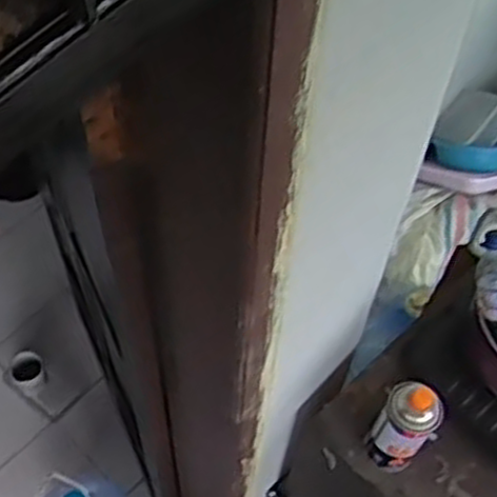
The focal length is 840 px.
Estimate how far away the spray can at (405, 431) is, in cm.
110.2
